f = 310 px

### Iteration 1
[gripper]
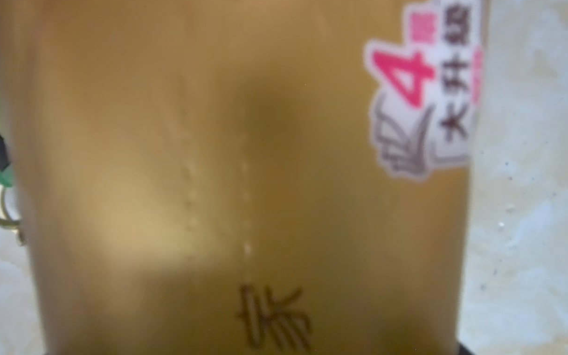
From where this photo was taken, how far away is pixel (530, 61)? Somewhere near 11.8 centimeters.

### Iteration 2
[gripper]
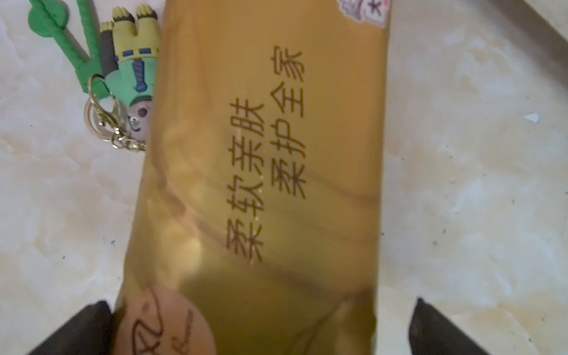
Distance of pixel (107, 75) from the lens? Depth: 14.9 centimeters.
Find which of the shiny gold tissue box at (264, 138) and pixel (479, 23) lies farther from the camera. The farther one is pixel (479, 23).
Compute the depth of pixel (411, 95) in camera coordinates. 17.5 centimeters, roughly.
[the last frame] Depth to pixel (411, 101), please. Roughly 17.5 centimeters.
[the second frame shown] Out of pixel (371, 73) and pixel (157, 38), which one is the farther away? Pixel (157, 38).
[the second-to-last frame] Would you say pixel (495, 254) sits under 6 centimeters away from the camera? Nope
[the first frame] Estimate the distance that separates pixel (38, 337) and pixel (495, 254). It comes to 19.5 centimeters.
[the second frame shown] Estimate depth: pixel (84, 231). Its depth is about 16.0 centimeters.
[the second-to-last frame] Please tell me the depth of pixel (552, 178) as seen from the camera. 13.0 centimeters or so.
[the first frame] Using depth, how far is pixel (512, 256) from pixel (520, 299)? Straight line: 1.9 centimeters.
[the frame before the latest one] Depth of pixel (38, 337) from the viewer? Estimated at 13.6 centimeters.
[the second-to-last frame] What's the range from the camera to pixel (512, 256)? Roughly 13.8 centimeters from the viewpoint.
